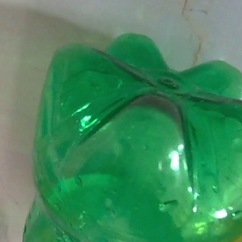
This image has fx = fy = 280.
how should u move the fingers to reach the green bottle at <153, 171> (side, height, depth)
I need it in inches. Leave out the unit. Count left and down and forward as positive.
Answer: (-0.5, -1.3, -0.6)
